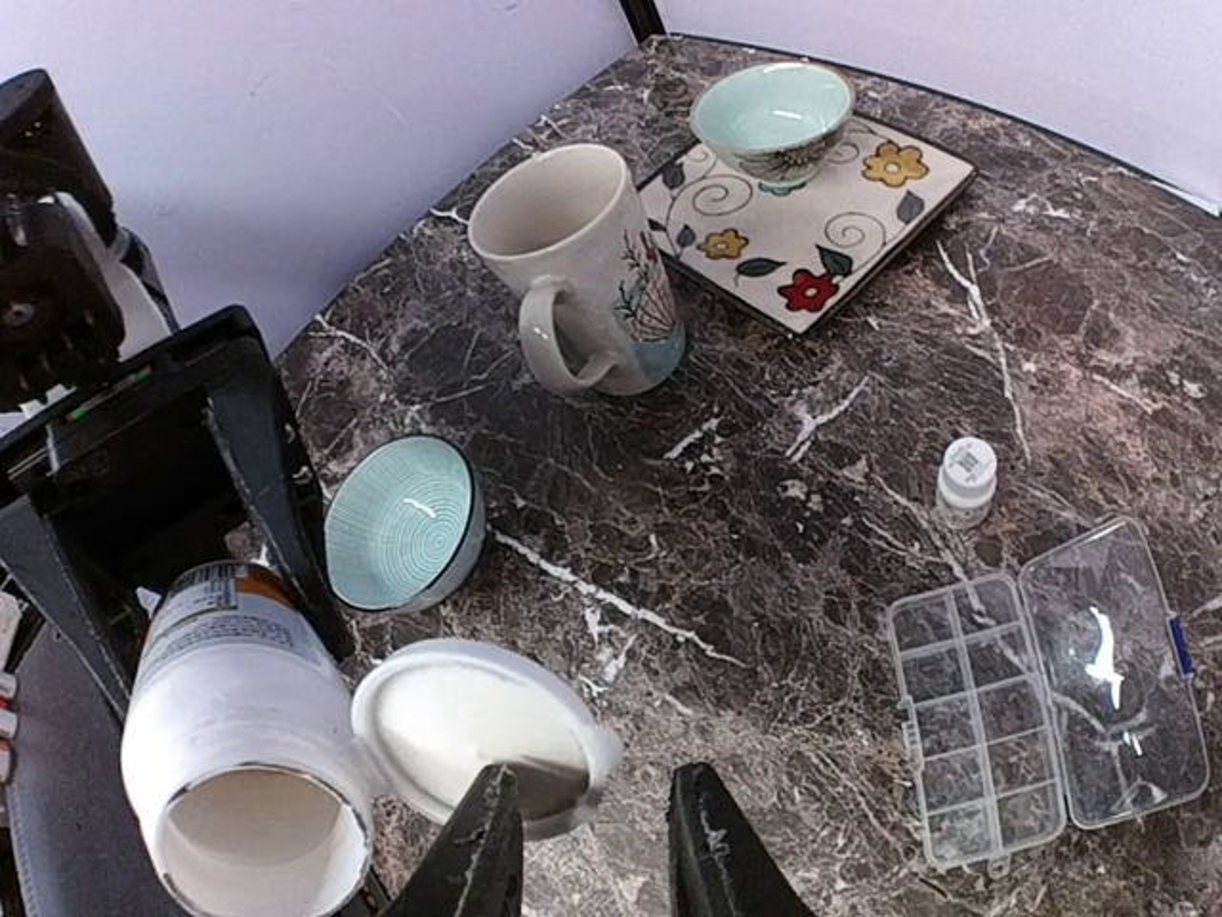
Prompt: If this image had been mistakenly mirrored left-to-right, on which side of the small white-capped bottle at column 969, row 463 would the cream mug appear, right or left?
Response: right

Prompt: After a horizontal flip of the picture, which one should I tell a viewer is the leftmost, the cream mug or the small white-capped bottle at column 969, row 463?
Response: the small white-capped bottle

Prompt: Two boxes are each made to snugly fit one item, the cream mug or the small white-capped bottle at column 969, row 463. Which box is made for the cream mug, the smaller box or the bigger box?
Response: the bigger box

Prompt: Which would be harder to squeeze onto a nearly full shelf, the pale green bowl at column 774, row 119 or the small white-capped bottle at column 969, row 463?
Response: the pale green bowl

